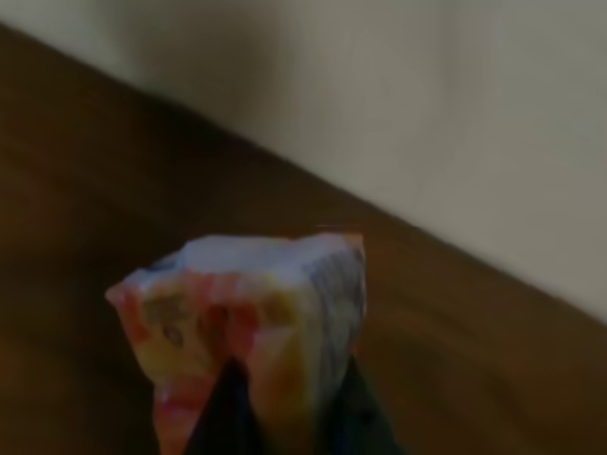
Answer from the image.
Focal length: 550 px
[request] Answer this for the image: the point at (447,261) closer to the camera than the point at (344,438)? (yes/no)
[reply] No
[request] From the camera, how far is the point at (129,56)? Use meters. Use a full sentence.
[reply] By my estimate, the point at (129,56) is 0.237 m from the camera.
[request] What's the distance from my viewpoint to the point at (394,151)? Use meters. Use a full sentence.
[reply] From where the picture was taken, the point at (394,151) is about 0.272 m away.
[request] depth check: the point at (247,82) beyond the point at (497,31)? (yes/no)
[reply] Yes
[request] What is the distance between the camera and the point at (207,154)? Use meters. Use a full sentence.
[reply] The distance between the camera and the point at (207,154) comes out to 0.275 m.
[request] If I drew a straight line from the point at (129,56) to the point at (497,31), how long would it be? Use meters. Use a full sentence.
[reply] A straight line from the point at (129,56) to the point at (497,31) would be 0.152 m long.
